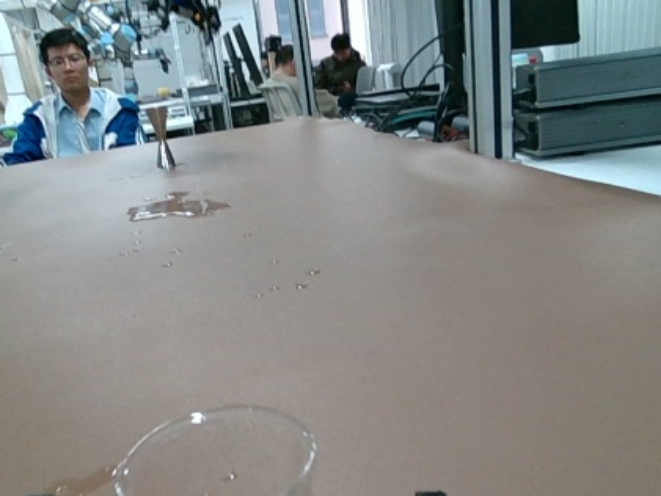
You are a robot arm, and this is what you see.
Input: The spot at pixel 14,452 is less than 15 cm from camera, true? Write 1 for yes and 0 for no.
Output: 0
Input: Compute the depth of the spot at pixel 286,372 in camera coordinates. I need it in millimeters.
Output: 315 mm
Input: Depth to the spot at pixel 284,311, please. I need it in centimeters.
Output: 39.9 cm
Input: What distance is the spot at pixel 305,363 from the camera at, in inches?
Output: 12.7 in
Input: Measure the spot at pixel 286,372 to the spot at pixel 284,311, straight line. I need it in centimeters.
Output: 8.7 cm
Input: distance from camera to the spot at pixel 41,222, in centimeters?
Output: 80.6 cm
